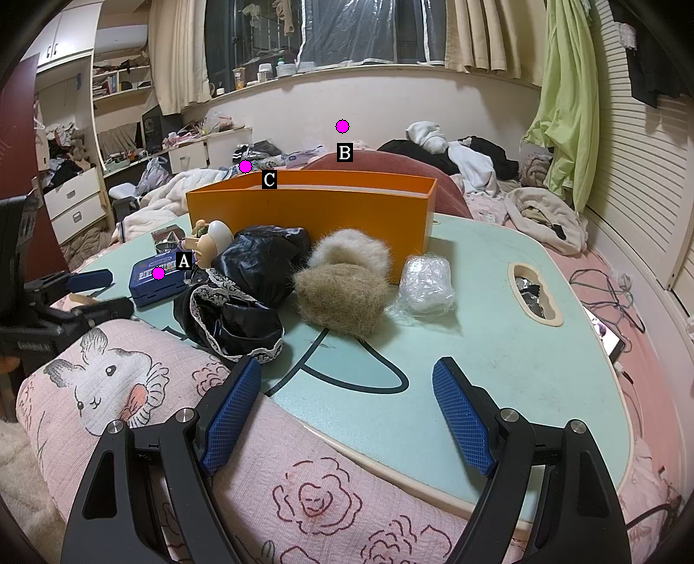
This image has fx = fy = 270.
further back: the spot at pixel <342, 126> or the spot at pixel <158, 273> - The spot at pixel <342, 126>.
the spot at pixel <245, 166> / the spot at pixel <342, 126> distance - 62.4 cm.
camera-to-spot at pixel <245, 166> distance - 141.1 cm.
